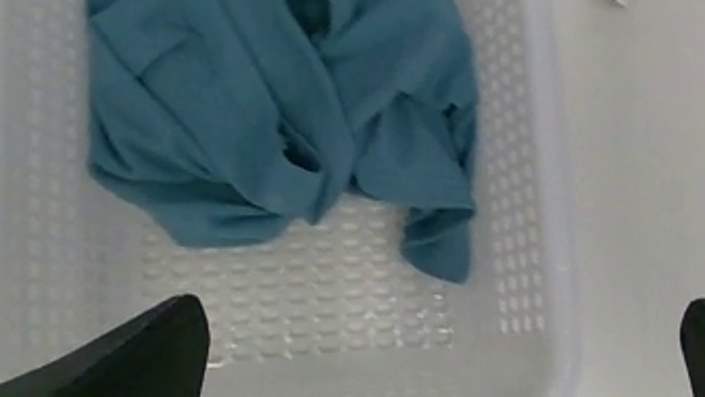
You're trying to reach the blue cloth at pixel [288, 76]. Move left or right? Left, I think.
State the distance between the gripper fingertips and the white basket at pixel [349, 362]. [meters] I'd put it at 0.320 m.
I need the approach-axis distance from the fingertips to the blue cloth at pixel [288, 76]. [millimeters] About 249 mm along the axis.
